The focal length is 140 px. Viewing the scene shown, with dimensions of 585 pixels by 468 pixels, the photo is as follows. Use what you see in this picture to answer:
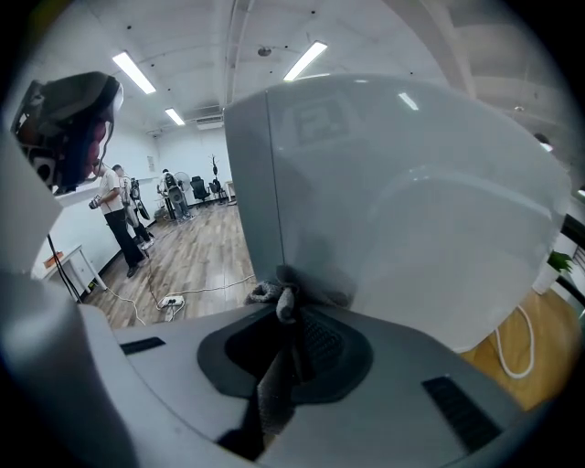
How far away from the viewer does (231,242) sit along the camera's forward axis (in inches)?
81.10

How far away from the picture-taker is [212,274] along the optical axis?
1.431 meters

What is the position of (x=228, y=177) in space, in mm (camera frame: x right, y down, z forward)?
(-2432, -2045, 4761)

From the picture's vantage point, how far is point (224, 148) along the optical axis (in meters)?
4.363

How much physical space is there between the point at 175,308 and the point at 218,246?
111.3 cm

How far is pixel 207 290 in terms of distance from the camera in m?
1.229

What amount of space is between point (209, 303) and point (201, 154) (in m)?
5.277

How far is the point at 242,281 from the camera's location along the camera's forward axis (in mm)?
1354

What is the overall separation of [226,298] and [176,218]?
3914 millimetres

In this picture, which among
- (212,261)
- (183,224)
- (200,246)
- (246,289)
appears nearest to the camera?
(246,289)

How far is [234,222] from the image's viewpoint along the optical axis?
111.85 inches

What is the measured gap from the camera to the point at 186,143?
3754 millimetres

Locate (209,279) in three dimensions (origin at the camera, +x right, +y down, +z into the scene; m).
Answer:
(-0.919, 0.526, 1.363)

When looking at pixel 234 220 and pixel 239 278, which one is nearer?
pixel 239 278

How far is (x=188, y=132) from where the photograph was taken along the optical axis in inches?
143.77

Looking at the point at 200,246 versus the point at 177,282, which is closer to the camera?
the point at 177,282

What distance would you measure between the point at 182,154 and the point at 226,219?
3585mm
